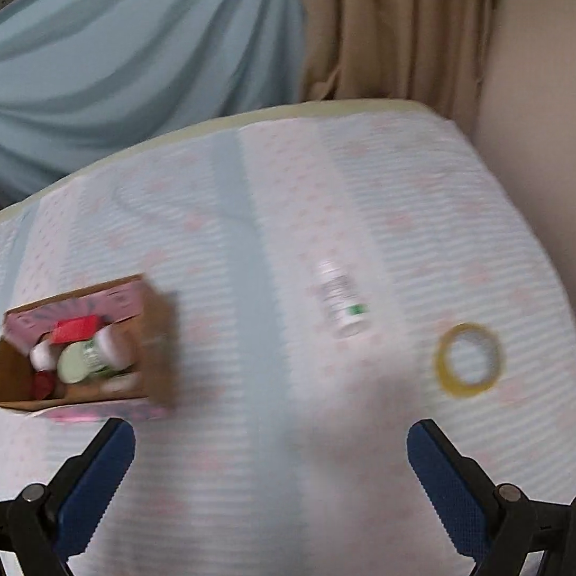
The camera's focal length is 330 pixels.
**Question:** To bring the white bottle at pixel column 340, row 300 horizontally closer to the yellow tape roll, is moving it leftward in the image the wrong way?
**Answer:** yes

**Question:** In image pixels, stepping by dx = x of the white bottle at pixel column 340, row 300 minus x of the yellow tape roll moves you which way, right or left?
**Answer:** left

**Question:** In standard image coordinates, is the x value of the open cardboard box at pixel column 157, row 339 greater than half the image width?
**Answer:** no

